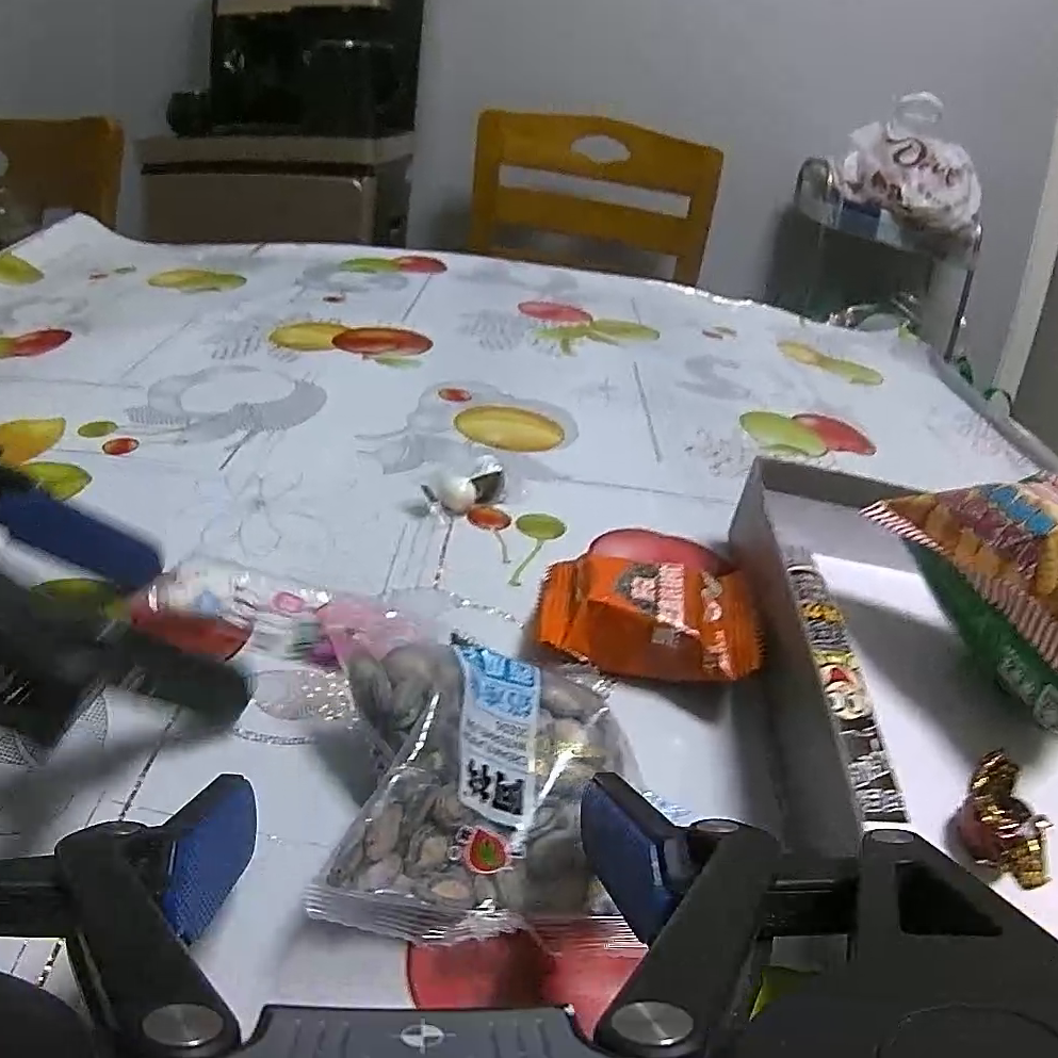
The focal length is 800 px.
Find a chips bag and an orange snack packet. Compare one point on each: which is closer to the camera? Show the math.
Chips bag: at (1044, 595), depth ~ 18.6 cm
Orange snack packet: at (650, 616), depth ~ 22.5 cm
Depths: 18.6 < 22.5
Closer: chips bag
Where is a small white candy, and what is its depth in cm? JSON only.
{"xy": [464, 488], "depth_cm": 30.6}
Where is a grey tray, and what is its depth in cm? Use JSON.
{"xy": [767, 552], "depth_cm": 24.4}
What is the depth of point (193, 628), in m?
0.236
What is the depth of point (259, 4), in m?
1.090
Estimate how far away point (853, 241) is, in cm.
119.9
